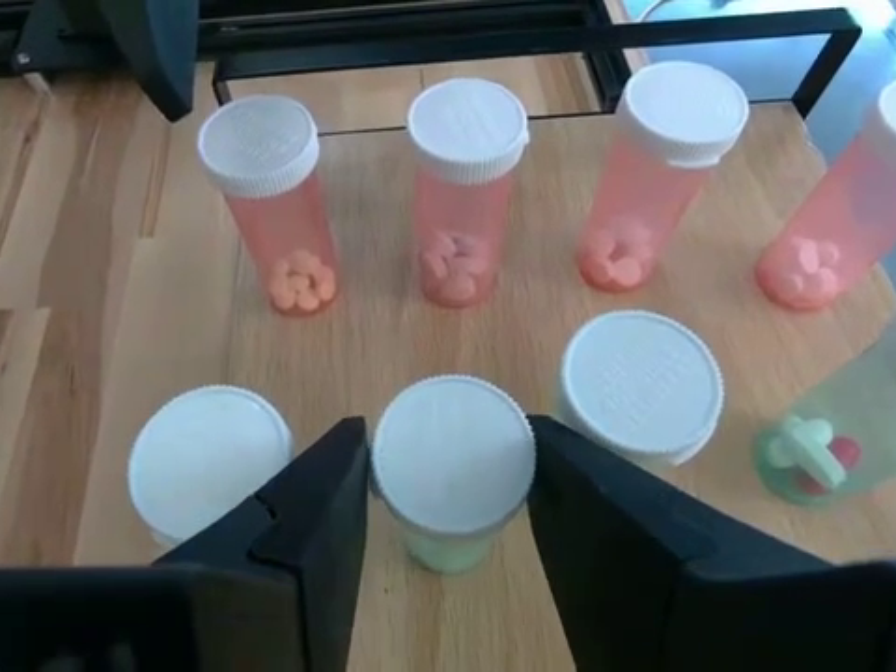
Prompt: left/right distance from the fingertips to the white cap at (465, 122)
Response: 0.5cm right

Prompt: Need the left-right offset of the bottle at (686, 105) wrt the fingertips.
Response: 5.3cm right

Prompt: How far ahead of your fingertips is the white cap at (465, 122), counting only the way the gripper faces?
Response: about 4.3cm

Prompt: Would the bottle at (686, 105) remain out ahead of the end effector after it moves 10cm forward?
Response: no

